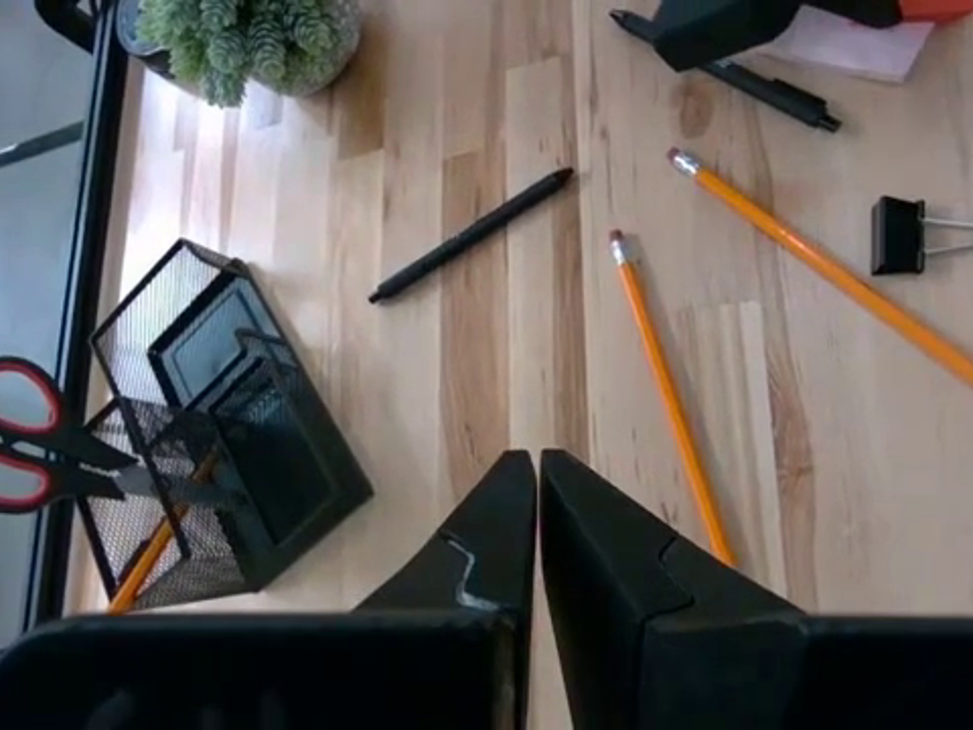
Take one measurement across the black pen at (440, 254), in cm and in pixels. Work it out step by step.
Physical size ≈ 14.3 cm
Endpoints: (370, 301), (570, 170)
Apparent size = sqrt((570 - 370)^2 + (301 - 170)^2) = 239 px
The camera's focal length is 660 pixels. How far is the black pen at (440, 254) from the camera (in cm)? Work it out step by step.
Depth = focal length * physical size / apparent size = 660 * 14.3 / 239 = 39.5 cm
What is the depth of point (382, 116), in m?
0.44
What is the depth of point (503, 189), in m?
0.39
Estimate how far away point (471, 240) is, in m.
0.39
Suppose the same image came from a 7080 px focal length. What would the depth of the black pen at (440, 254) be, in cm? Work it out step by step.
Depth = focal length * physical size / apparent size = 7080 * 14.3 / 239 = 423.6 cm
